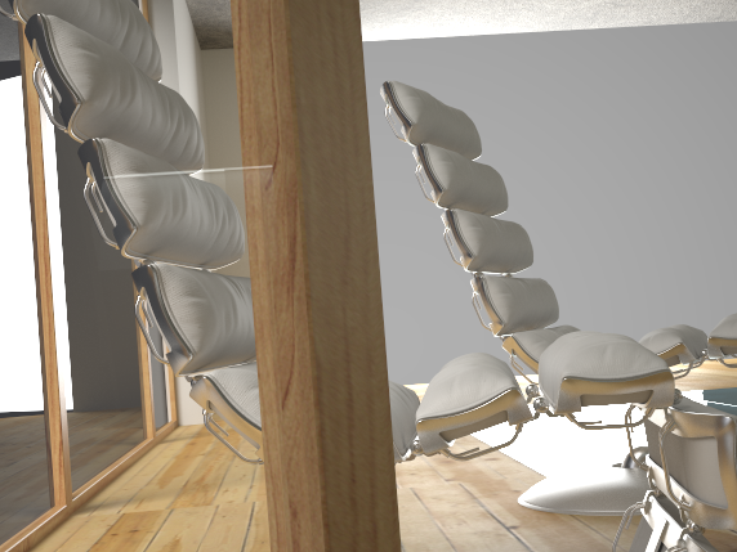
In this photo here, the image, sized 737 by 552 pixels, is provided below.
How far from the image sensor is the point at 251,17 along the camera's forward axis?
0.80 meters

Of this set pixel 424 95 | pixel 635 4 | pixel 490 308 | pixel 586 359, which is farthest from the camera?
pixel 635 4

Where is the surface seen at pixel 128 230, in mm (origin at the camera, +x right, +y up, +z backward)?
(-147, 28, -702)

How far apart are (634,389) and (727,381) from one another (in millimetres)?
4963

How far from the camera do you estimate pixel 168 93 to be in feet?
2.41

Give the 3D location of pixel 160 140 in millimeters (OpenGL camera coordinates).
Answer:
(-132, 86, -728)

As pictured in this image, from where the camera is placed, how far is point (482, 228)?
8.19 feet

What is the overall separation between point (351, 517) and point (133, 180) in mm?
286

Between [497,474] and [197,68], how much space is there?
97.7 inches

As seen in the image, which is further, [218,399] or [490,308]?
[490,308]

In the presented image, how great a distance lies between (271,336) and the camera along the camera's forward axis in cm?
79

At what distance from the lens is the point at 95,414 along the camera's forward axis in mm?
673

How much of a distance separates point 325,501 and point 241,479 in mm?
70

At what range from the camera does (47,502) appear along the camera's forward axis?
2.11ft

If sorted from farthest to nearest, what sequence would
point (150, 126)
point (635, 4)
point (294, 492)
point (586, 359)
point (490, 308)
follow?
point (635, 4) > point (490, 308) > point (586, 359) > point (294, 492) > point (150, 126)

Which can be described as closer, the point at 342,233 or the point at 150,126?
the point at 150,126

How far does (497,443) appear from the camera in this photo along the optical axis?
12.7 feet

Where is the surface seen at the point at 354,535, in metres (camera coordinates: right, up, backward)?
(-0.01, -0.19, -0.81)

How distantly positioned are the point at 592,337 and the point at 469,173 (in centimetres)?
126

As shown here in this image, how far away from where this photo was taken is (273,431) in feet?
2.56

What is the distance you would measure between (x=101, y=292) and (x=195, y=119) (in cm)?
14

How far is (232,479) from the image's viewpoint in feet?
2.46

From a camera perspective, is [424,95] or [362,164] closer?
[362,164]
